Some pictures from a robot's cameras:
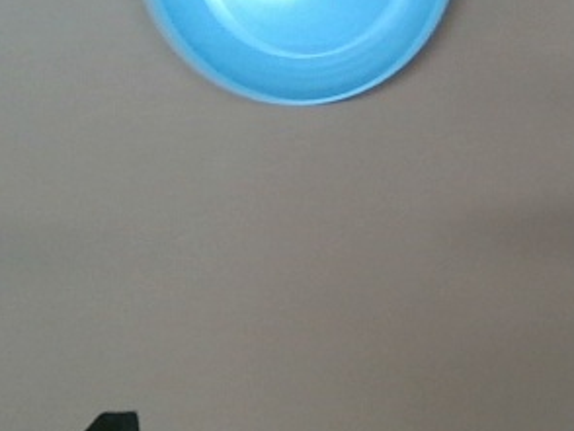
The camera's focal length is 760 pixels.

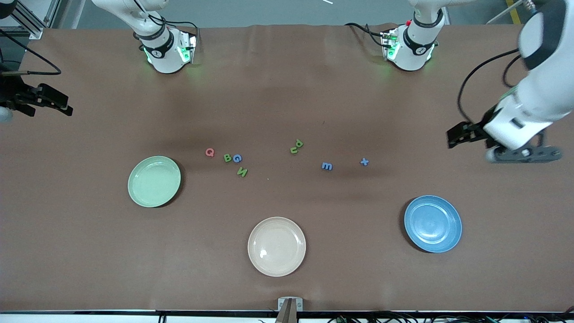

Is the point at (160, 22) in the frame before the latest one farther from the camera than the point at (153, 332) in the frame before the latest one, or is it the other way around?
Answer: Farther: the point at (153, 332) in the frame before the latest one
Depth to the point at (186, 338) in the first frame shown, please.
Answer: It's about 571 millimeters away.
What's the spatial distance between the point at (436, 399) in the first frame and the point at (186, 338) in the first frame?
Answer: 187 millimeters or so.
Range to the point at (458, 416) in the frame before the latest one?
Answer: The camera is 552 millimeters from the point at (458, 416) in the frame before the latest one.
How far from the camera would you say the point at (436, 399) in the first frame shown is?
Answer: Maybe 552 millimeters.
